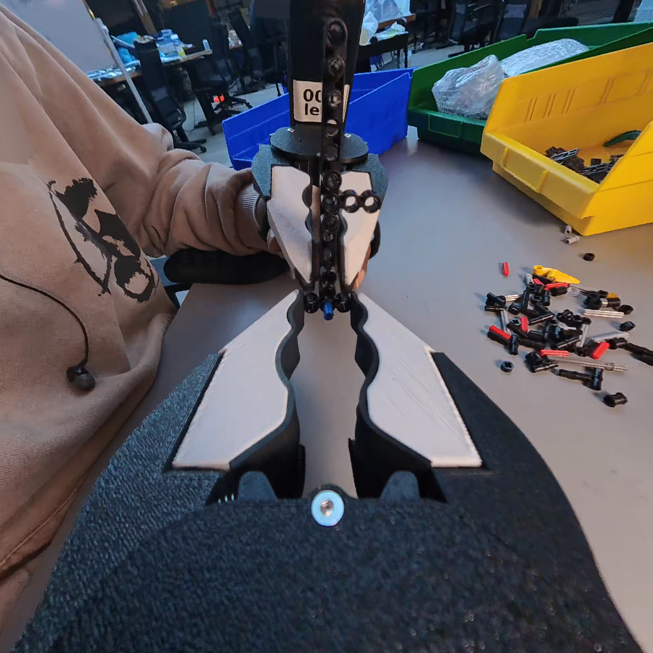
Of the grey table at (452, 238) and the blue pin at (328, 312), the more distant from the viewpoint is the grey table.
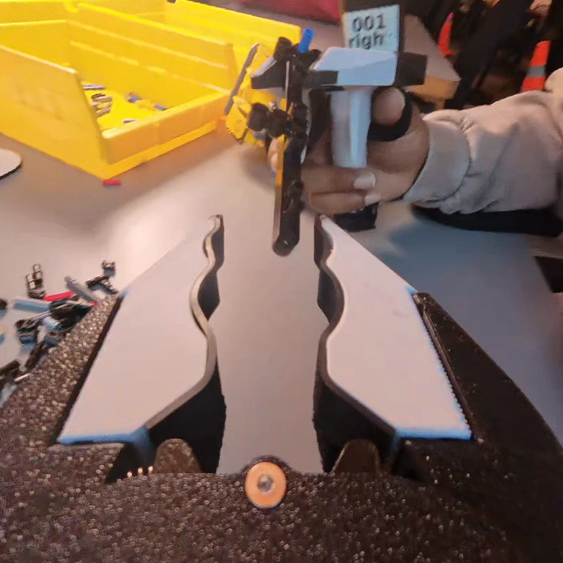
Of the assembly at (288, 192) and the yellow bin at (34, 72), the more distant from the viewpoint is the yellow bin.
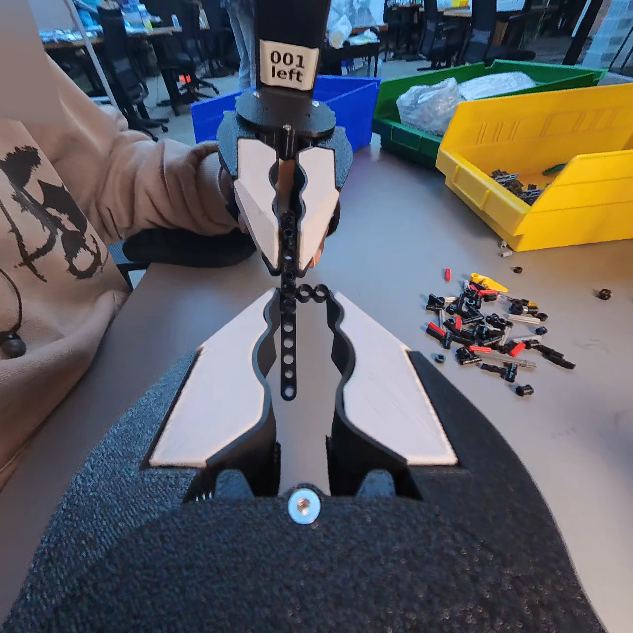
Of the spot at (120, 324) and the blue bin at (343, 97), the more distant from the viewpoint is the blue bin at (343, 97).
